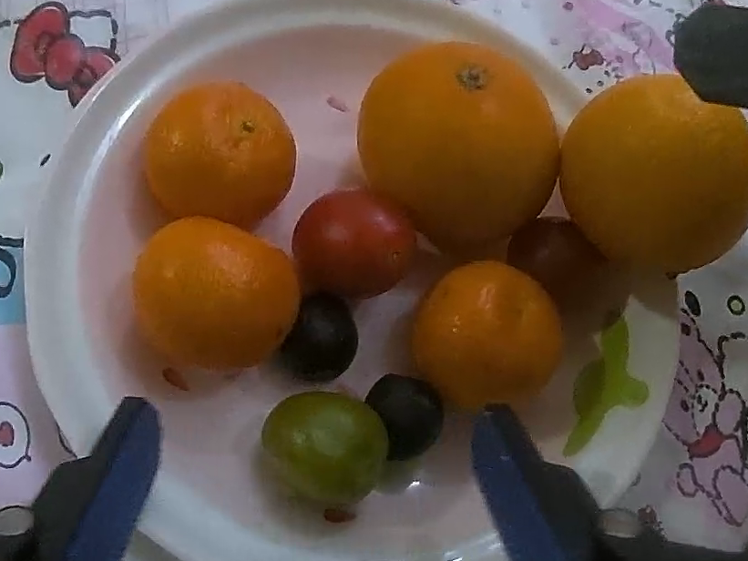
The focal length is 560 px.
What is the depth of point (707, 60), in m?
0.079
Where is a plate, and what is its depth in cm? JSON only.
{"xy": [419, 547], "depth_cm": 13.1}
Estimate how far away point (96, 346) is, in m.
0.140
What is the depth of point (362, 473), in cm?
13.1
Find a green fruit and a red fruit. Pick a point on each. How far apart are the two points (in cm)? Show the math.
Green fruit: at (322, 440), depth ≈ 13.1 cm
Red fruit: at (353, 243), depth ≈ 14.5 cm
Gap in the image plane ≈ 4.9 cm
Depth gap = 14.5 - 13.1 = 1.4 cm
Distance = √(gap in the image plane² + depth gap²) = √(4.9² + 1.4²) = 5.1 cm
